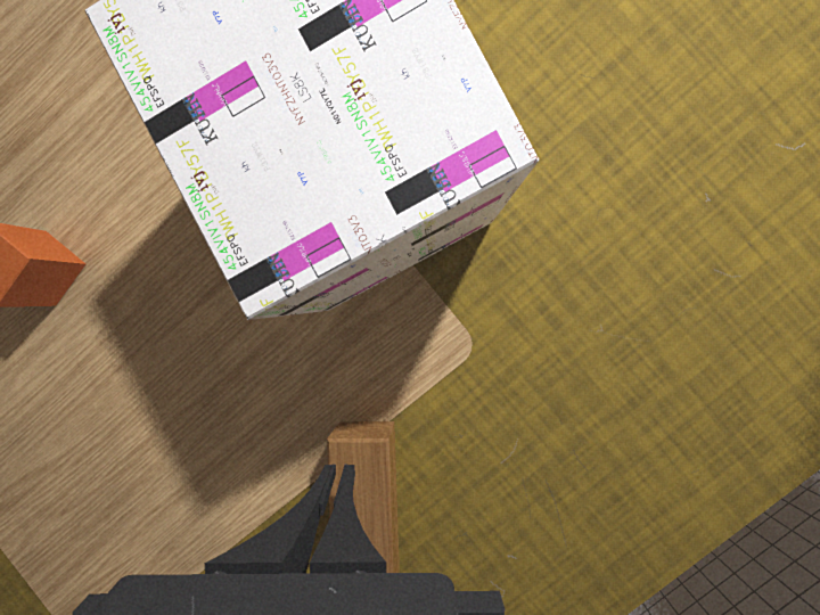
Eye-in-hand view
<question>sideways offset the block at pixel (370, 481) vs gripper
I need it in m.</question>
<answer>Right by 0.012 m</answer>
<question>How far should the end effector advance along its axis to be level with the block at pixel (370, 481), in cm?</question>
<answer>1.6 cm</answer>
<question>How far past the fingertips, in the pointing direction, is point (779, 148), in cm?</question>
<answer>4.8 cm</answer>
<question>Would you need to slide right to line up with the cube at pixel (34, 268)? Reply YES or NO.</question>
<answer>NO</answer>
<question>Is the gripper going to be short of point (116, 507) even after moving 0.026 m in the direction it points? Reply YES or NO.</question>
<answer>YES</answer>
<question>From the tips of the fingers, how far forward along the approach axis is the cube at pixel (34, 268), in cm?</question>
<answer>4.5 cm</answer>
